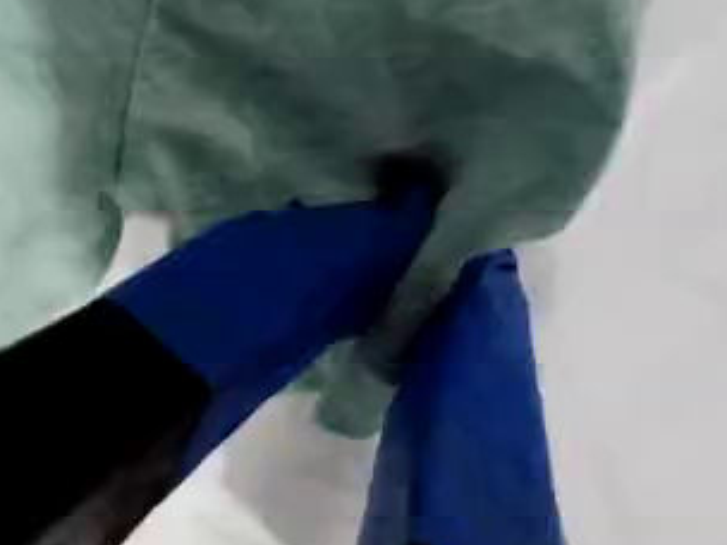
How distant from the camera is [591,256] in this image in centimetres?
17.3

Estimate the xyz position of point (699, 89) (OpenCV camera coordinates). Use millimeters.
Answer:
(43, -23, 148)

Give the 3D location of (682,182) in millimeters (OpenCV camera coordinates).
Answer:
(44, -12, 158)

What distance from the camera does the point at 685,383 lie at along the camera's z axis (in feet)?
0.607

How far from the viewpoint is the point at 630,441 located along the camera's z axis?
19.8cm

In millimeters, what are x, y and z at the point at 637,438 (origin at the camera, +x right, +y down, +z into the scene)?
(47, 28, 197)

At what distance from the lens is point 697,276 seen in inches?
6.65

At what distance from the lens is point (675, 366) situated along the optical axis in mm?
183

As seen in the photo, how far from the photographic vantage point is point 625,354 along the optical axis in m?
0.185

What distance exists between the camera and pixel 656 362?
184 mm

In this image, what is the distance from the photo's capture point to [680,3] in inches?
5.50

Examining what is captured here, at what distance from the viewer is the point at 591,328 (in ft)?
0.601
